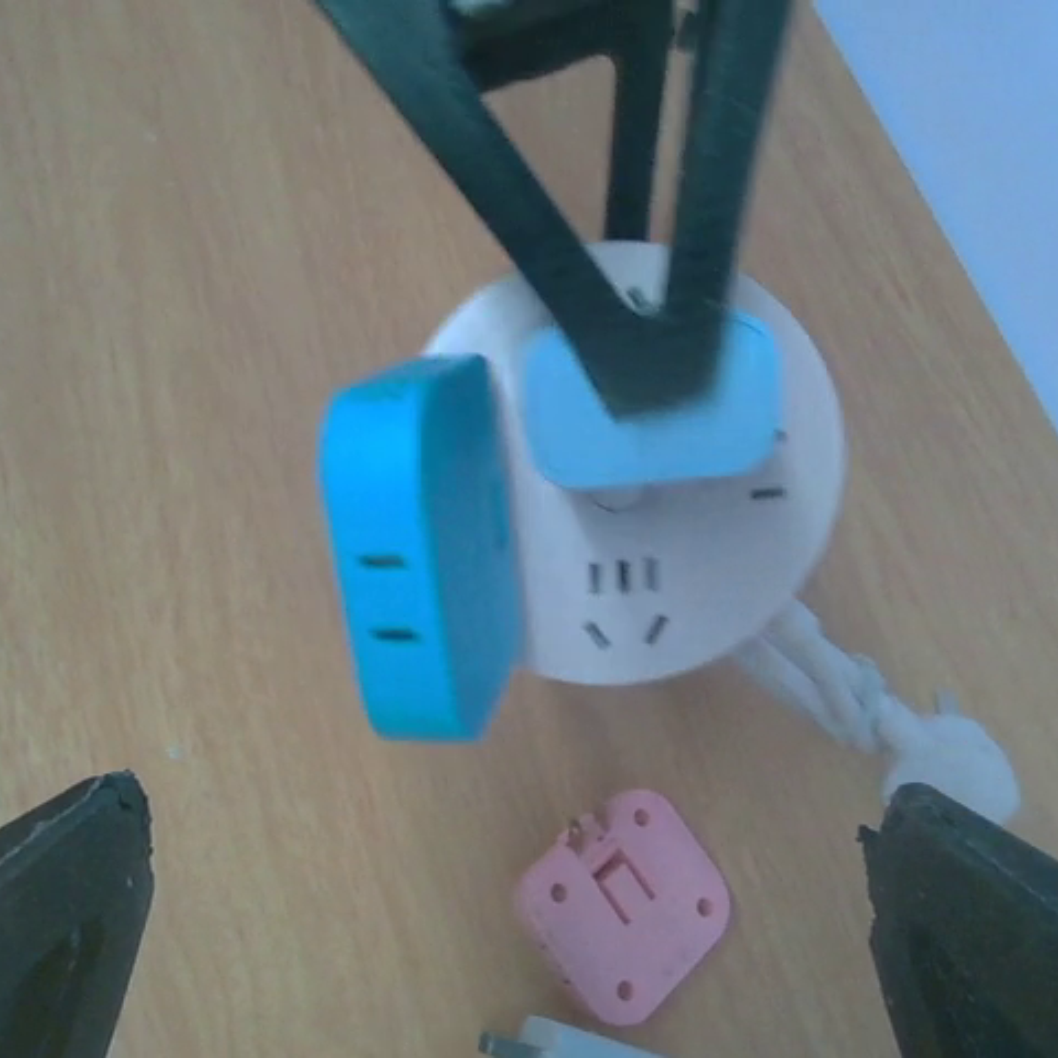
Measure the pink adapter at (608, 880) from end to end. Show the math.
Real size ≈ 6.0 cm
Endpoints: (568, 825), (680, 981)
Size in the image = sqrt((680 - 568)^2 + (981 - 825)^2) = 192 px
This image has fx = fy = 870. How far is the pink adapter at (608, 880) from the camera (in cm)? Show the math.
Distance = focal length * real size / size in the image = 870 * 6.0 / 192 = 27.2 cm
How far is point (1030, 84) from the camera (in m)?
0.49
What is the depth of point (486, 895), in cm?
28.3
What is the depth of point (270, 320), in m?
0.34
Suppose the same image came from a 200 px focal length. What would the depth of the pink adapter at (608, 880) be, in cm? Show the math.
Distance = focal length * real size / size in the image = 200 * 6.0 / 192 = 6.2 cm
